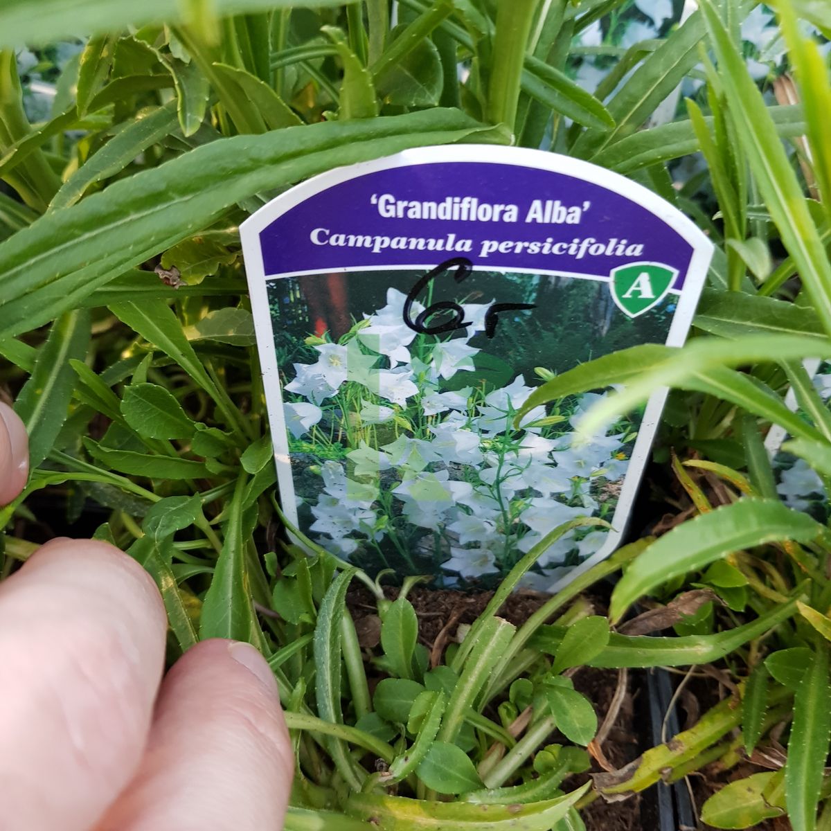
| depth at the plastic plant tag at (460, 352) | 18.4 centimetres |
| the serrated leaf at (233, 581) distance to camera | 19.4 centimetres |
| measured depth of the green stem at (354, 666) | 20.8 centimetres |
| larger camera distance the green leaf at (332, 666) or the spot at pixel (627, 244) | The green leaf at (332, 666) |
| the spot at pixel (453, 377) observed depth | 18.8 centimetres |
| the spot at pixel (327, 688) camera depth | 19.5 centimetres |
